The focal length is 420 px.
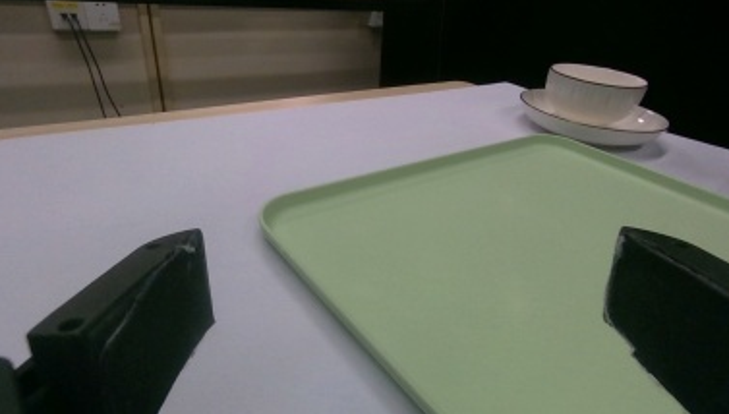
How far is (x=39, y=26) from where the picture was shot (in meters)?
1.14

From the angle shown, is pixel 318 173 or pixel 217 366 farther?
pixel 318 173

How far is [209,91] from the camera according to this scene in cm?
147.0

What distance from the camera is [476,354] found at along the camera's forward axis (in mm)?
209

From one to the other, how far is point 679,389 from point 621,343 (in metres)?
0.18

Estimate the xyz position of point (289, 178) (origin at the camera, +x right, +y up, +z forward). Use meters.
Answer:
(-0.064, 0.024, 0.360)

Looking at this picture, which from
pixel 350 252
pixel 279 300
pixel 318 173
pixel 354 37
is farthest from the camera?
pixel 354 37

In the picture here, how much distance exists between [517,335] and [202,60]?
145.0 centimetres

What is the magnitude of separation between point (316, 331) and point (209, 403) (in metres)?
0.06

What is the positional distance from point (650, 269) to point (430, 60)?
1319 millimetres

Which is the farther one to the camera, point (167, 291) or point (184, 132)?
point (184, 132)

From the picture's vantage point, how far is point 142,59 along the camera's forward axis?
1.31 metres

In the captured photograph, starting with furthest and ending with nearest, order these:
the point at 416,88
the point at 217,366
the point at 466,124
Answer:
the point at 416,88 > the point at 466,124 > the point at 217,366

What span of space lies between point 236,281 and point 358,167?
183 millimetres

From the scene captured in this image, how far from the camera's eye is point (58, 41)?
3.853ft

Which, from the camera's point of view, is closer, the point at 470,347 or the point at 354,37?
the point at 470,347

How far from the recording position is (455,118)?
0.55 metres

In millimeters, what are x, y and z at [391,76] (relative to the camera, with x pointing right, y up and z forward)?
(96, 459, 1490)

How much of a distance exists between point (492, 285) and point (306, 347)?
0.12 meters

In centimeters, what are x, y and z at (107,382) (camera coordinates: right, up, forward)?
(-3.5, -2.4, 5.6)

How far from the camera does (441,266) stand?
0.883 ft

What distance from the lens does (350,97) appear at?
0.66 m

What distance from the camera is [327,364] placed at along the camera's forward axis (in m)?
0.20
